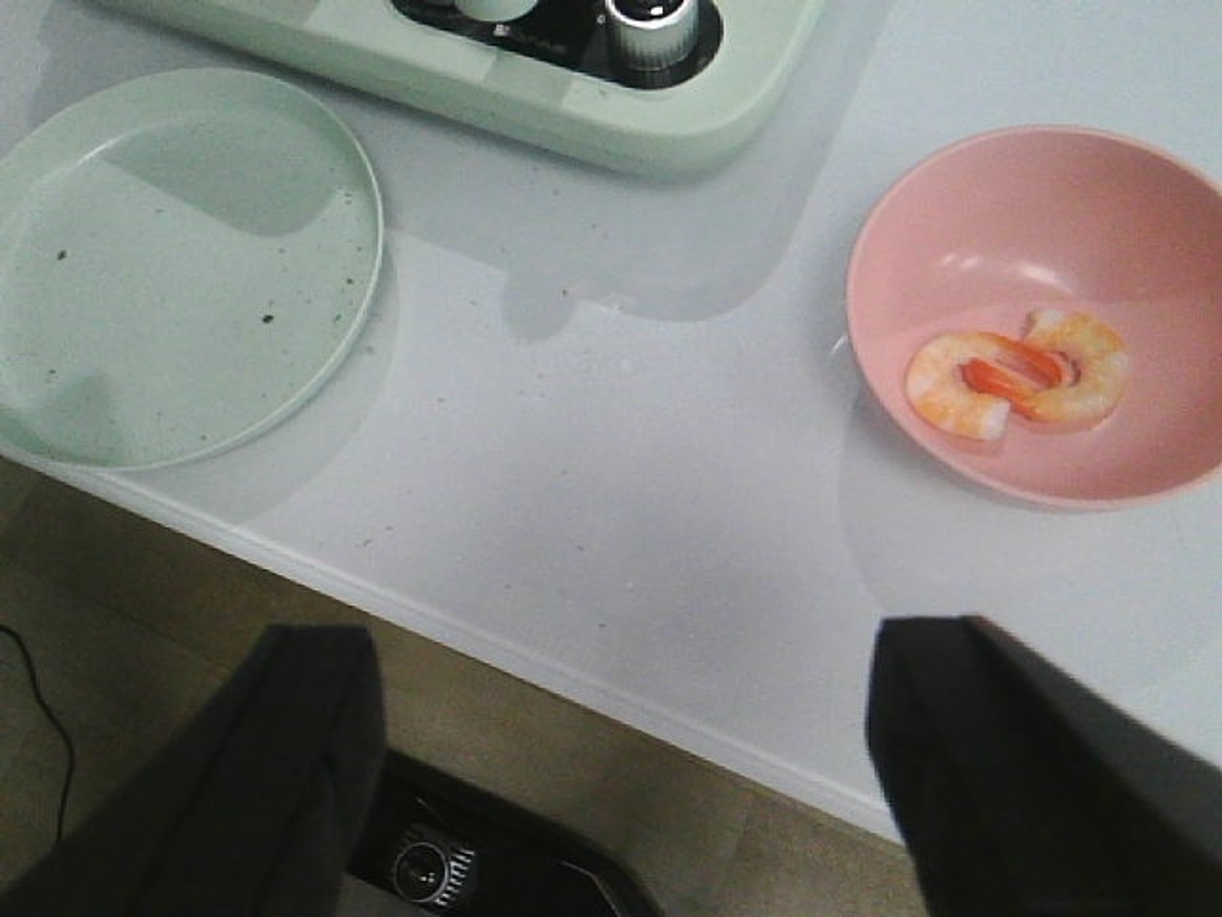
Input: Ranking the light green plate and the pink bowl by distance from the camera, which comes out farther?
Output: light green plate
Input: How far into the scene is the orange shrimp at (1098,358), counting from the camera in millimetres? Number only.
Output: 342
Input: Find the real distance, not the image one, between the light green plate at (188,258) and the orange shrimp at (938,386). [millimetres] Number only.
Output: 308
